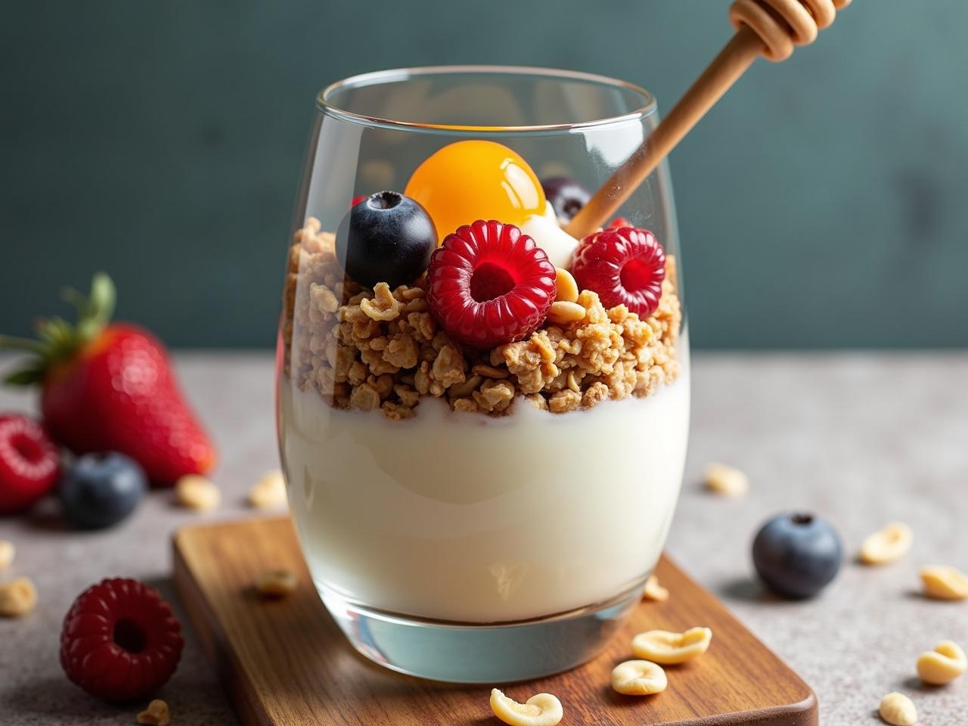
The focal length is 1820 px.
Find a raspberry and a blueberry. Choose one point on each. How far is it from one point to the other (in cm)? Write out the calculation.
Raspberry: at (489, 284), depth: about 30.5 cm
Blueberry: at (386, 240), depth: about 30.7 cm
Gap across the image: about 1.9 cm
Depth gap = 30.7 - 30.5 = 0.2 cm
Distance = sqrt(gap across the image^2 + depth gap^2) = sqrt(1.9^2 + 0.2^2) = 1.9 cm
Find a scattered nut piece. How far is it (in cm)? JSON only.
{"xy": [671, 645], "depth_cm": 34.9}
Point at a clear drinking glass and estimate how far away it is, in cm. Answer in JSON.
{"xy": [456, 425], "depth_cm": 30.9}
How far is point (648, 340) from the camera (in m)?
0.319
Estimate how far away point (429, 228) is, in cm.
31.0
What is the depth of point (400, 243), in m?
0.307
